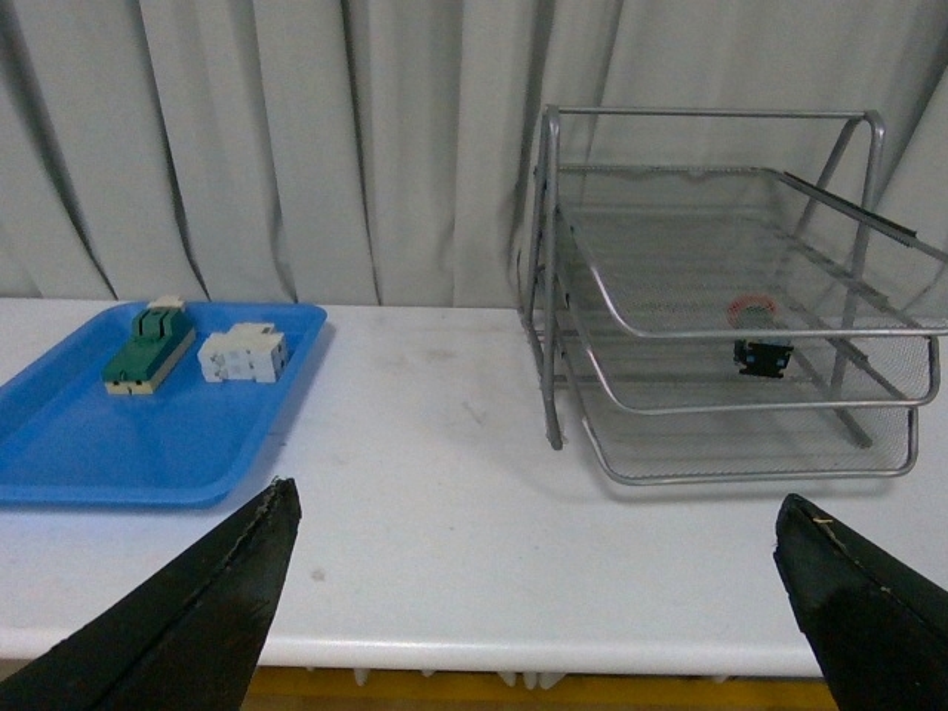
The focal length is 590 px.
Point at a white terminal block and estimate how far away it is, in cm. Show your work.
Position in the image: (248, 351)
Opposite edges: (199, 353), (286, 353)
Apparent size = 286 − 199 = 87 px
True size ≈ 8.2 cm
Depth = focal length × true size / apparent size = 590 × 8.2 / 87 = 55.6 cm
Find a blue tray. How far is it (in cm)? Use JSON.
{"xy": [99, 437], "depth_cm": 52.0}
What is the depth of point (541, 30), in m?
0.570
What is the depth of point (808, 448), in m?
0.522
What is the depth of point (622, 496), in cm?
46.7
